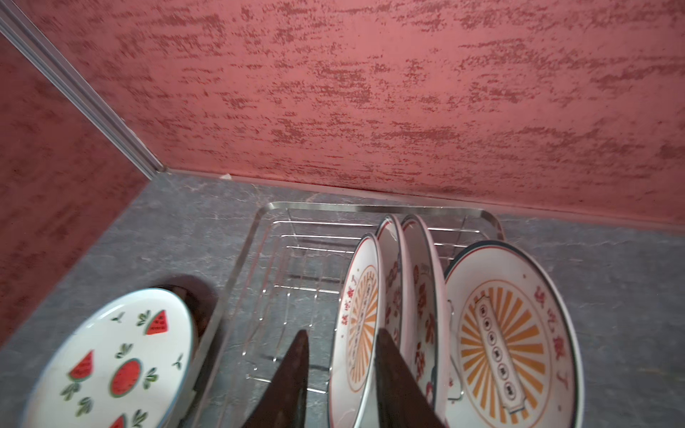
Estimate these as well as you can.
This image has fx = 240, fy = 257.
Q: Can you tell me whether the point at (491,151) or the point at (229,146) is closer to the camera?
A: The point at (491,151).
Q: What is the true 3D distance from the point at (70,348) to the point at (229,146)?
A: 0.384 meters.
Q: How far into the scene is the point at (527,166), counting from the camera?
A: 0.358 meters.
